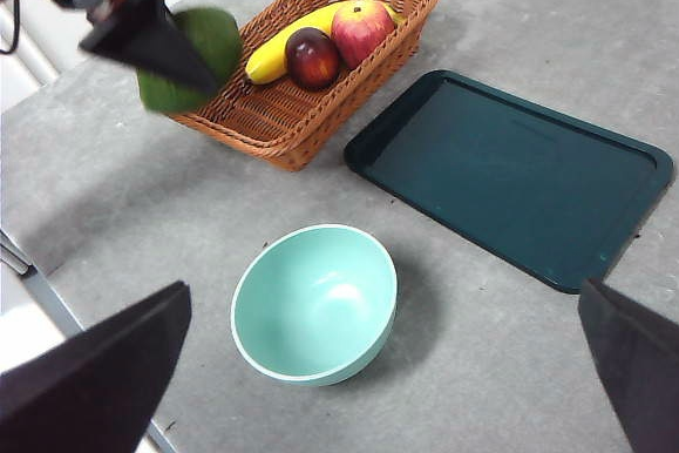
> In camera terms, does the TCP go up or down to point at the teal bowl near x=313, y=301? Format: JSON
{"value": "down"}
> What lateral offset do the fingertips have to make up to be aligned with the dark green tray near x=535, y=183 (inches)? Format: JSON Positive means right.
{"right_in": 5.2}
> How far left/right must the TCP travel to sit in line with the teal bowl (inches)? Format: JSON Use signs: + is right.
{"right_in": -2.3}
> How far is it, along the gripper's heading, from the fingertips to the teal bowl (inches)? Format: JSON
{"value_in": 10.0}
